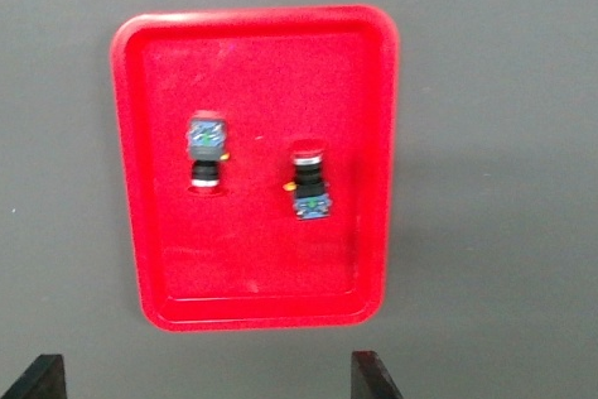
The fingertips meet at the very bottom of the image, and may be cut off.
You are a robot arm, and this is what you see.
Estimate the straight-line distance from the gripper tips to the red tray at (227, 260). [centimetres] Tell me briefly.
38.6 cm, roughly.
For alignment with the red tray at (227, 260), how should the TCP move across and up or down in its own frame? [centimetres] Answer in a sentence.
It's 0.5 cm to the left and 4.0 cm down in the gripper's frame.
